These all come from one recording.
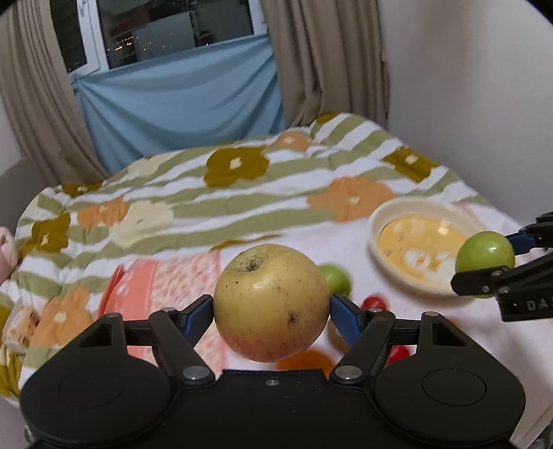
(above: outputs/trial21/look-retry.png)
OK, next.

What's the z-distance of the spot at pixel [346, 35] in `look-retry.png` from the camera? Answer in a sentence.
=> The estimated depth of the spot at pixel [346, 35] in `look-retry.png` from the camera is 39.4 inches.
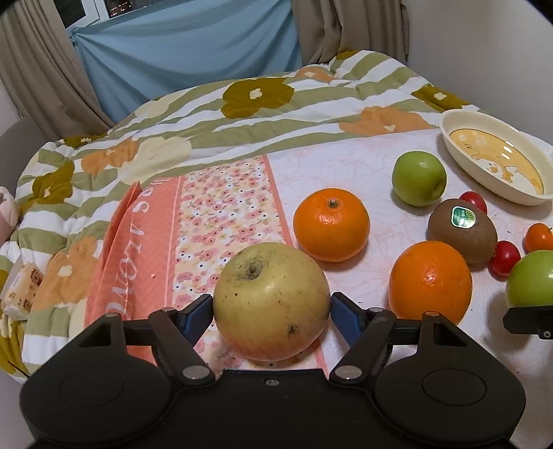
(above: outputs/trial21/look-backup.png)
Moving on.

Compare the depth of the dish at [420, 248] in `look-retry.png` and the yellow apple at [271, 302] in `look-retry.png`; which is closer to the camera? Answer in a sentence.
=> The nearer to the camera, of the dish at [420, 248] in `look-retry.png` and the yellow apple at [271, 302] in `look-retry.png`, is the yellow apple.
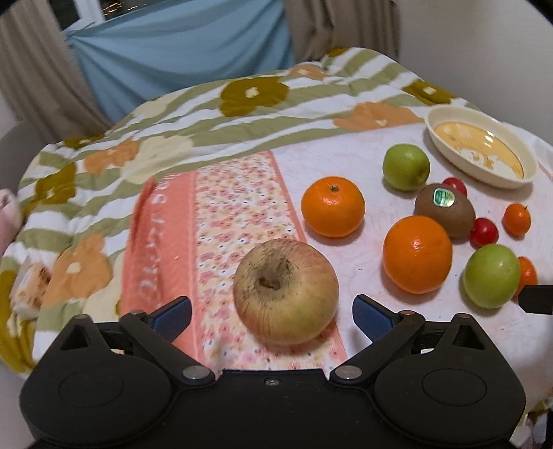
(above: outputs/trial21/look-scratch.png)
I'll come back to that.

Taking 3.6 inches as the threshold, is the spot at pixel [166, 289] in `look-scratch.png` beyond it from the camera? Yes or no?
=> yes
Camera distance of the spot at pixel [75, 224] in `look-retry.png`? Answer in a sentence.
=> In camera coordinates, the spot at pixel [75, 224] in `look-retry.png` has a depth of 30.9 inches.
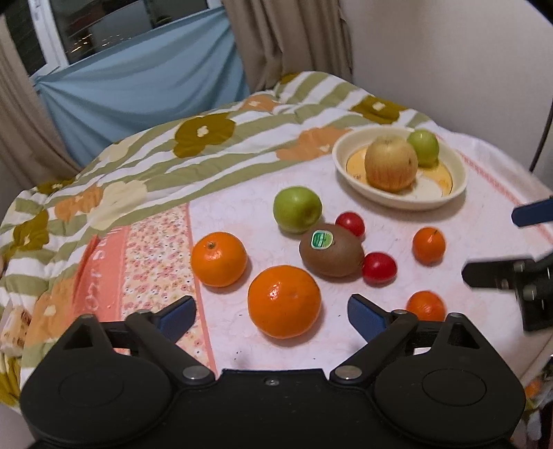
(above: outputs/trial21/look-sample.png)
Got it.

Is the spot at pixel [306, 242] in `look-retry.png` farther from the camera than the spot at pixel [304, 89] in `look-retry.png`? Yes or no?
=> no
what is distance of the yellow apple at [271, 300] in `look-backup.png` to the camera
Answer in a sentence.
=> From where the picture was taken, the yellow apple at [271, 300] in `look-backup.png` is about 4.8 inches away.
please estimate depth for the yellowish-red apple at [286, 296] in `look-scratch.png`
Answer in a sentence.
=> Relative to the camera, the yellowish-red apple at [286, 296] in `look-scratch.png` sits at a depth of 5.9 inches.
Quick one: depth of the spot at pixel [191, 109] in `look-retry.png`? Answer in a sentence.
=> The range from the camera to the spot at pixel [191, 109] in `look-retry.png` is 50.6 inches.
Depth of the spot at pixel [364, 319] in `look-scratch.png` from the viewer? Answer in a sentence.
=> The camera depth at the spot at pixel [364, 319] in `look-scratch.png` is 5.0 inches.
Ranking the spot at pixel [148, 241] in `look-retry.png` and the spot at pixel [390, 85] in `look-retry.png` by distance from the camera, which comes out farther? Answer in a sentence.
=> Between the spot at pixel [148, 241] in `look-retry.png` and the spot at pixel [390, 85] in `look-retry.png`, the greater distance from the camera belongs to the spot at pixel [390, 85] in `look-retry.png`.
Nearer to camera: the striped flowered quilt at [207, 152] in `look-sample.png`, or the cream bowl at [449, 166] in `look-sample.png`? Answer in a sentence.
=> Between the striped flowered quilt at [207, 152] in `look-sample.png` and the cream bowl at [449, 166] in `look-sample.png`, the lens is nearest to the cream bowl.
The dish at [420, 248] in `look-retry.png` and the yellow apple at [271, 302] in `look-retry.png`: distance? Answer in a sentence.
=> The straight-line distance between the dish at [420, 248] in `look-retry.png` and the yellow apple at [271, 302] in `look-retry.png` is 12.1 inches.
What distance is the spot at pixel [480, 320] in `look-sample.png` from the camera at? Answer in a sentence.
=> The spot at pixel [480, 320] in `look-sample.png` sits 7.1 inches from the camera.
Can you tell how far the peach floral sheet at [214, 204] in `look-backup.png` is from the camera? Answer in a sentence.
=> The peach floral sheet at [214, 204] in `look-backup.png` appears at a camera distance of 10.6 inches.
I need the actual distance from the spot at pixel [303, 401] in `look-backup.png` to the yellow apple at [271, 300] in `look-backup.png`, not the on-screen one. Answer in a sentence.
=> Taking depth into account, the spot at pixel [303, 401] in `look-backup.png` and the yellow apple at [271, 300] in `look-backup.png` are 2.9 inches apart.
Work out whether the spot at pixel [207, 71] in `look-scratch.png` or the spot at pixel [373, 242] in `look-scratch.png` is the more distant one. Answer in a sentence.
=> Comparing how far the spot at pixel [207, 71] in `look-scratch.png` and the spot at pixel [373, 242] in `look-scratch.png` are from the camera, the farther is the spot at pixel [207, 71] in `look-scratch.png`.
